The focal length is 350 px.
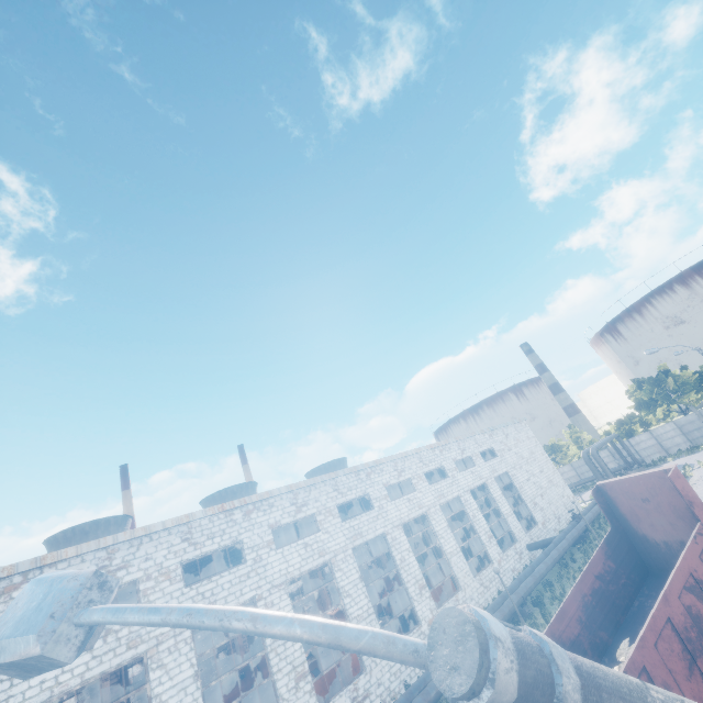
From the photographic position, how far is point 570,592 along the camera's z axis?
10.0 metres

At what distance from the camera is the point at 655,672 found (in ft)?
22.5

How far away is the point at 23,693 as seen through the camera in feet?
37.0

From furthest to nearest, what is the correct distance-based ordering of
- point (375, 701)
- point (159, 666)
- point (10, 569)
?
point (375, 701) > point (159, 666) > point (10, 569)

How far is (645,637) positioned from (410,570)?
1697cm

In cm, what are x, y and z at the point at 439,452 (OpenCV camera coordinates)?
(767, 872, 3050)

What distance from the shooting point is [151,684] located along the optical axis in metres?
13.0

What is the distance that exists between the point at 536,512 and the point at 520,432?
9.83 meters

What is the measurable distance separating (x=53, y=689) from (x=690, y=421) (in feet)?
207

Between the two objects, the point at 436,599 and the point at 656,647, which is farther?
the point at 436,599

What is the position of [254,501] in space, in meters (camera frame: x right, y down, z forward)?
(-5.17, 7.98, 18.70)

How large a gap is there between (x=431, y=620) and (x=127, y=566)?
16.9 meters

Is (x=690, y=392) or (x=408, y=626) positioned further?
(x=690, y=392)

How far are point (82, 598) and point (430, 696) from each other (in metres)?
18.0

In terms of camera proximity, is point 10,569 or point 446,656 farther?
point 10,569

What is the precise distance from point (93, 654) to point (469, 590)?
2110cm

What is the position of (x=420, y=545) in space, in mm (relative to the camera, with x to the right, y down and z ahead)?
(8447, 23855, 43250)

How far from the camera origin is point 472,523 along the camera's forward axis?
27.8 meters

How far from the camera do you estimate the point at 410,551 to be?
74.7 ft

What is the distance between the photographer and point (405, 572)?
2170 centimetres

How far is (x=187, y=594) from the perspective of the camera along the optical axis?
15.1 m

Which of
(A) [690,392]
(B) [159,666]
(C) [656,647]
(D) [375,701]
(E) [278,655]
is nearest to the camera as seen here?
(C) [656,647]

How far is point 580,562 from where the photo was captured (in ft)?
74.4
